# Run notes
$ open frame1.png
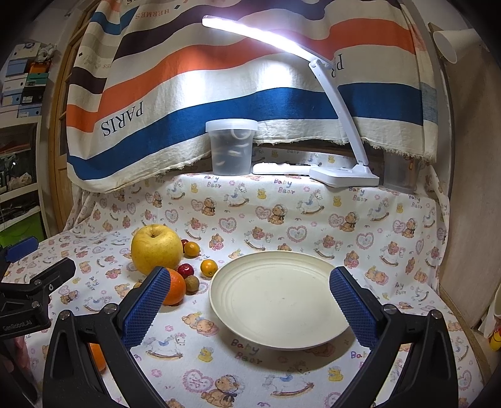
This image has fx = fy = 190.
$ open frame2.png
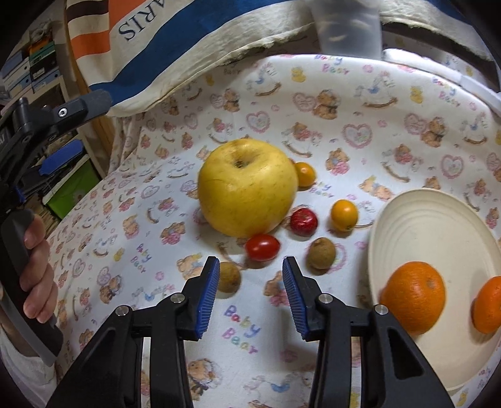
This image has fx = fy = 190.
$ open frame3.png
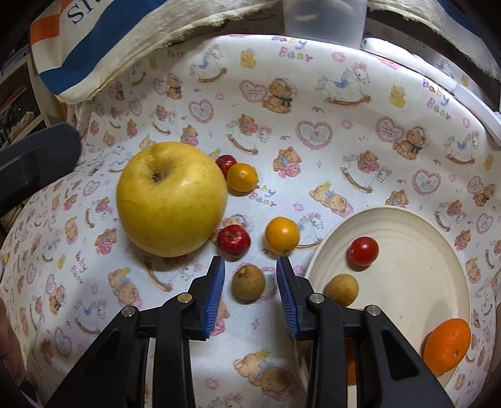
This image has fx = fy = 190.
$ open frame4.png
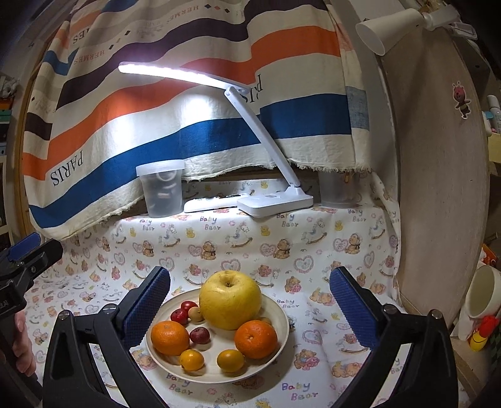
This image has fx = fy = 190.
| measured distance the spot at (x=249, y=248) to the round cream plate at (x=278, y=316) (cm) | 13.1 |
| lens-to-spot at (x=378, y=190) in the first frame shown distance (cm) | 28.8 |
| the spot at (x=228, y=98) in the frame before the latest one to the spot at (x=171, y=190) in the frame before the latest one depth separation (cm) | 7.0 |
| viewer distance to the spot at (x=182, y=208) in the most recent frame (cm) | 38.0 |
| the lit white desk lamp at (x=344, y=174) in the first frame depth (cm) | 29.5 |
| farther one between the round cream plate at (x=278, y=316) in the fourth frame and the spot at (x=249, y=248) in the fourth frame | spot at (x=249, y=248) in the fourth frame |
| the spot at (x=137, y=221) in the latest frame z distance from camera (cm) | 34.1 |
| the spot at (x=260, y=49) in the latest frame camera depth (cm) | 25.8 |
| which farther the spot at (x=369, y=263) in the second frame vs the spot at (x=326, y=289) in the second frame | spot at (x=326, y=289) in the second frame |
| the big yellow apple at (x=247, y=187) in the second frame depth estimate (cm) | 13.3 |
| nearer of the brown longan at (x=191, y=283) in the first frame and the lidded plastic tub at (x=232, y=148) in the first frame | brown longan |
